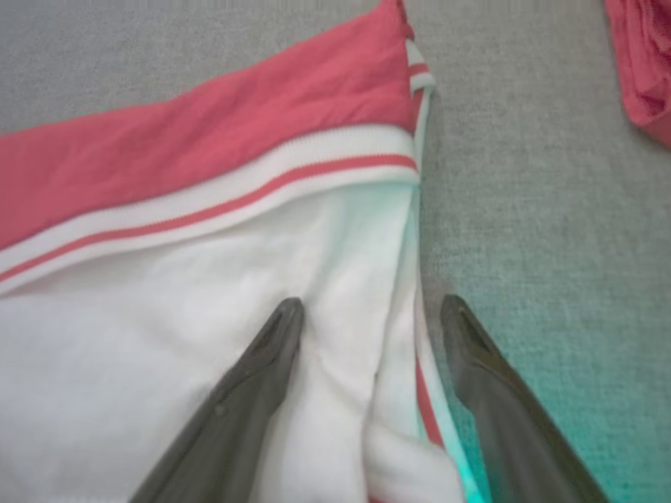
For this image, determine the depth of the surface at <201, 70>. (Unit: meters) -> 0.156 meters
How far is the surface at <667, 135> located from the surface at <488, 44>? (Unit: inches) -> 2.9 inches
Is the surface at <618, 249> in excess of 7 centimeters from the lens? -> yes
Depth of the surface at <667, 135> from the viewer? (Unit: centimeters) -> 10.1 centimeters
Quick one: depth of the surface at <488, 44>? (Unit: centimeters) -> 13.6 centimeters
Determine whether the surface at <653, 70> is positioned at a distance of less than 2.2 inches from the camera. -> no
